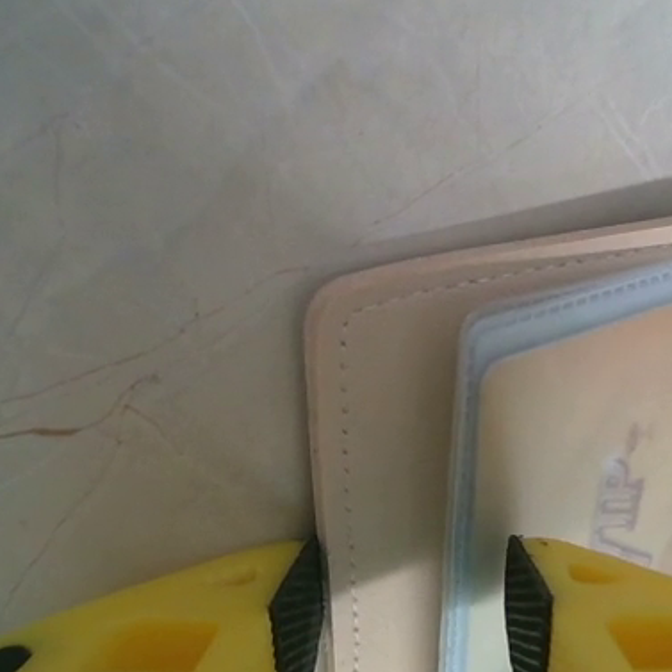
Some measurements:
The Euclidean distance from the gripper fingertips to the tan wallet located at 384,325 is 3.6 centimeters.
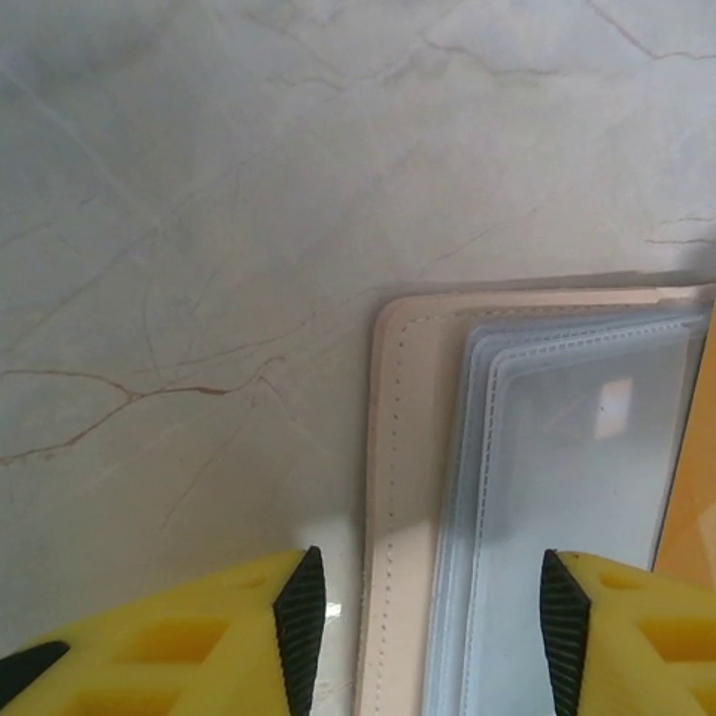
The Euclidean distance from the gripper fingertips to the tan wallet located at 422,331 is 4.0 centimeters.
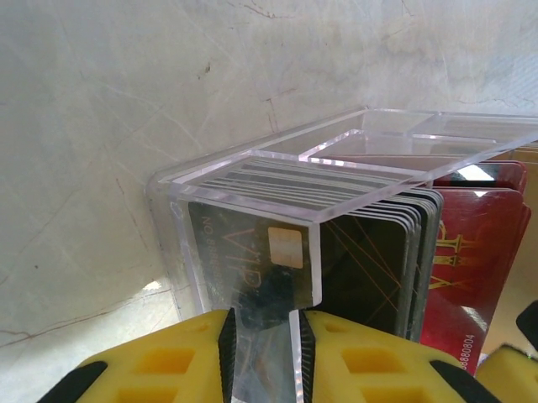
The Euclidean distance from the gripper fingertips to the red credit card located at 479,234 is 6.4 centimeters.
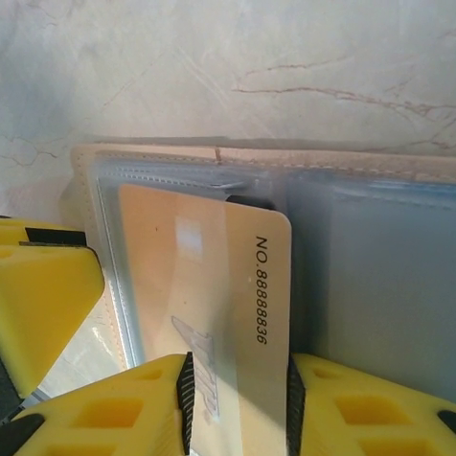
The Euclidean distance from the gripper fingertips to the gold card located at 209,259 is 2.9 centimeters.
